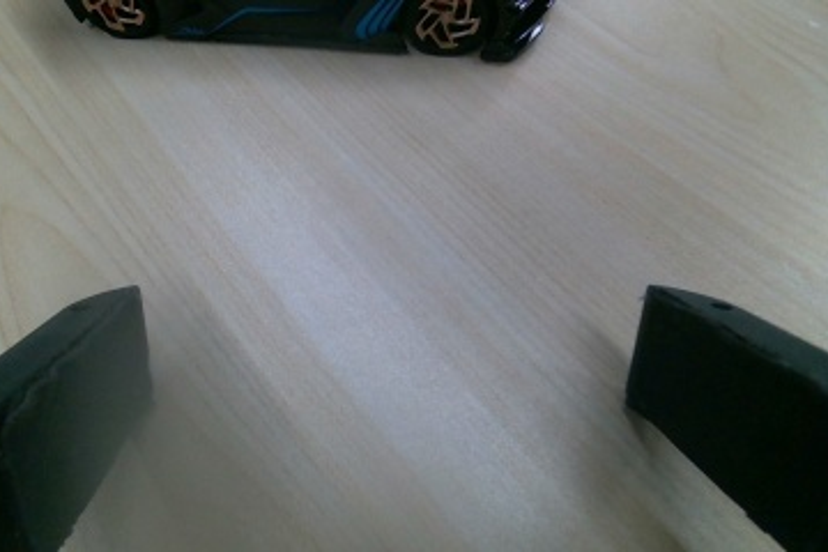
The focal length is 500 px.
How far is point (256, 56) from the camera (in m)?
0.141
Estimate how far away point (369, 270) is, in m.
0.109
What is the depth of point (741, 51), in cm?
13.8
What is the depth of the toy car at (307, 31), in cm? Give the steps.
Actual span ≈ 12.3 cm
Endpoints: (104, 31), (539, 31)
Apparent span = 539 - 104 = 435 px
Distance from the camera = focal length · actual span / apparent span = 500 · 12.3 / 435 = 14.1 cm
